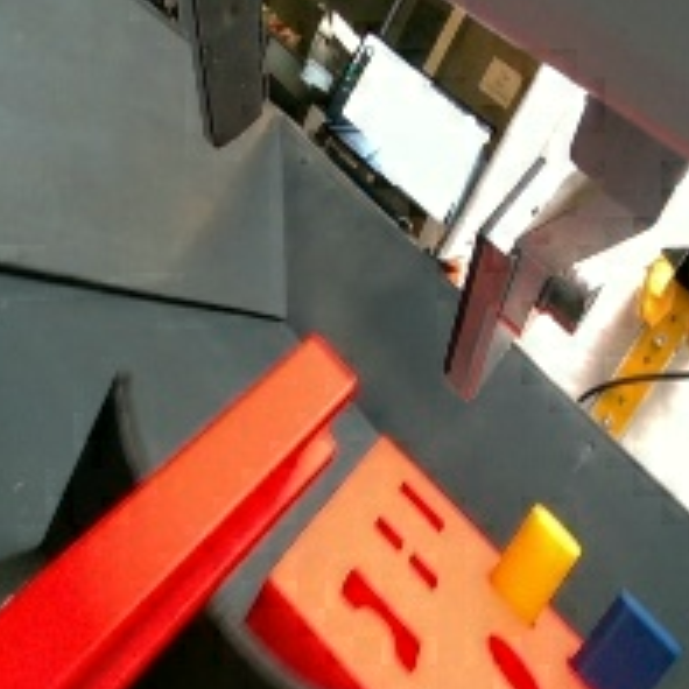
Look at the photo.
<question>In this picture, how far from the camera is the point at (631, 571)? Round it.</question>
<answer>0.51 metres</answer>
<question>Work out how far the point at (92, 368) is from the camera's viewpoint. Round it.</question>
<answer>0.33 metres</answer>
<question>From the camera's point of view, which is nearer: the point at (124, 431) or the point at (403, 169)?</question>
<answer>The point at (124, 431)</answer>
<question>distance camera the point at (361, 264)
Round it.</question>
<answer>0.63 metres</answer>
<question>Where along the depth axis is the point at (257, 603), counting from the camera? Round it.</question>
<answer>0.23 metres</answer>
